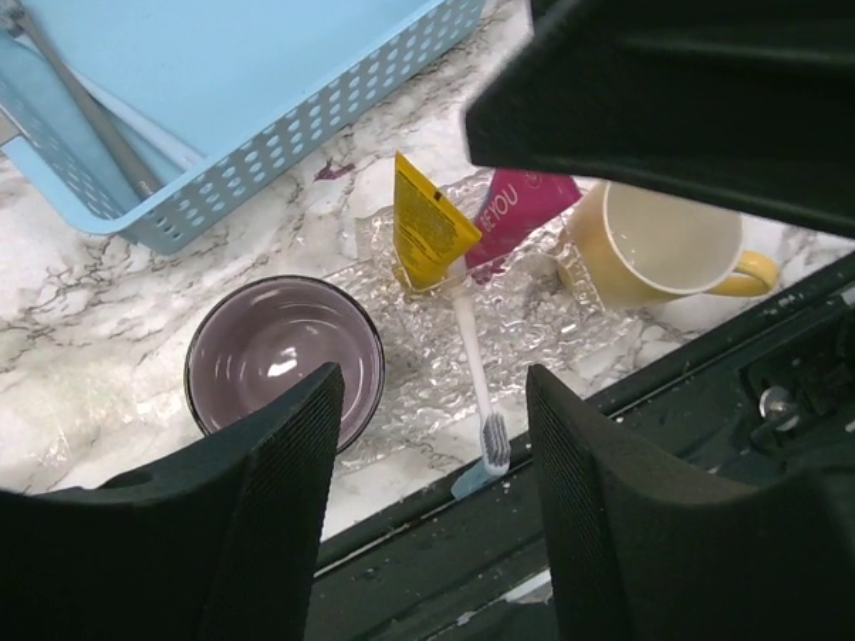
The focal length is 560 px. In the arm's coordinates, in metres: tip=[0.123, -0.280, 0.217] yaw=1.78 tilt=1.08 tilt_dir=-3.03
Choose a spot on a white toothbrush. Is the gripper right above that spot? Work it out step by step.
White toothbrush: pixel (493, 435)
Spot straight below the gripper: (389, 401)
Gap right in the image ≈ 0.034 m
Gap up in the image ≈ -0.017 m
Image right, in the arm's axes = (cos(yaw), sin(yaw)) = (cos(1.78), sin(1.78)) = (-0.208, 0.978)
Image up, in the arm's axes = (-sin(yaw), cos(yaw)) = (-0.978, -0.208)
Move = gap right × image right + gap up × image up = 0.034 × (-0.208, 0.978) + (-0.017) × (-0.978, -0.208) = (0.010, 0.037) m
Target = tip + move = (0.123, -0.280) + (0.010, 0.037) = (0.133, -0.243) m
Length of the move = √(0.010² + 0.037²) = 0.038 m
Lined up (within 0.02 m)? 0.038 ≥ 0.02, so no
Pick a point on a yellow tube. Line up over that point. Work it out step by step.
Yellow tube: pixel (433, 232)
Spot straight below the gripper: (389, 401)
Gap right in the image ≈ 0.009 m
Gap up in the image ≈ 0.067 m
Image right, in the arm's axes = (cos(yaw), sin(yaw)) = (cos(1.78), sin(1.78)) = (-0.208, 0.978)
Image up, in the arm's axes = (-sin(yaw), cos(yaw)) = (-0.978, -0.208)
Move = gap right × image right + gap up × image up = 0.009 × (-0.208, 0.978) + 0.067 × (-0.978, -0.208) = (-0.067, -0.005) m
Target = tip + move = (0.123, -0.280) + (-0.067, -0.005) = (0.056, -0.285) m
Length of the move = √((-0.067)² + (-0.005)²) = 0.067 m
Lined up before moving (within 0.02 m)? 0.067 ≥ 0.02, so no
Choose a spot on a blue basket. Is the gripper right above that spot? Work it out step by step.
Blue basket: pixel (257, 57)
Spot straight below the gripper: (389, 401)
Gap right in the image ≈ -0.093 m
Gap up in the image ≈ 0.225 m
Image right, in the arm's axes = (cos(yaw), sin(yaw)) = (cos(1.78), sin(1.78)) = (-0.208, 0.978)
Image up, in the arm's axes = (-sin(yaw), cos(yaw)) = (-0.978, -0.208)
Move = gap right × image right + gap up × image up = -0.093 × (-0.208, 0.978) + 0.225 × (-0.978, -0.208) = (-0.201, -0.138) m
Target = tip + move = (0.123, -0.280) + (-0.201, -0.138) = (-0.078, -0.418) m
Length of the move = √((-0.201)² + (-0.138)²) = 0.244 m
Lined up (within 0.02 m)? 0.244 ≥ 0.02, so no
